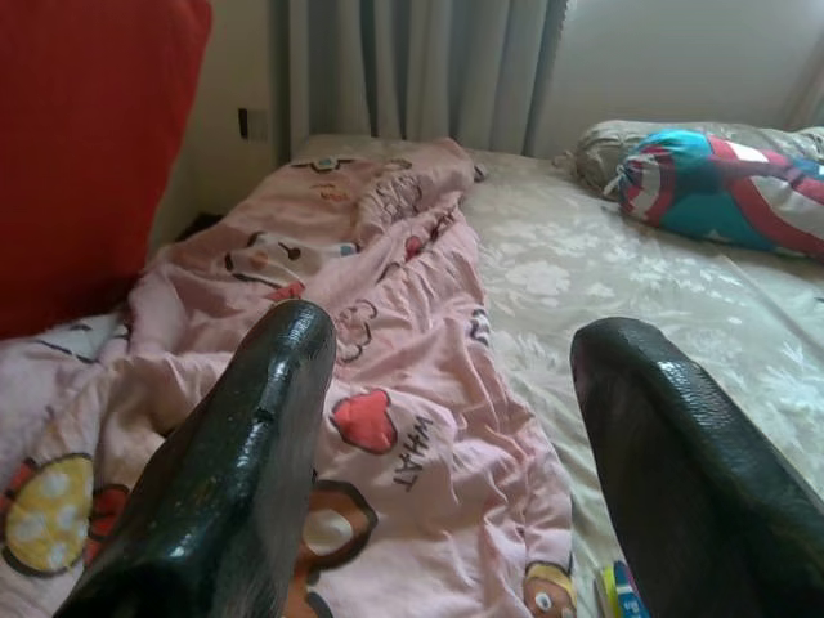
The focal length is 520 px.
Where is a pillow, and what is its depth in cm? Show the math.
Location: (697, 186)
Edge pixels: (717, 239), (733, 143)
Apparent span = √((733 − 717)² + (239 − 143)²) = 97 px
True span ≈ 20.2 cm
Depth = focal length × true span ÷ apparent span = 520 × 20.2 ÷ 97 = 108.3 cm
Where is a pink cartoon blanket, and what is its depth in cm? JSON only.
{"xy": [439, 515], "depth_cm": 44.8}
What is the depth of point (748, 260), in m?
1.018
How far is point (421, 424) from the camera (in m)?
0.475
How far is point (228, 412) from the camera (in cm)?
6.5
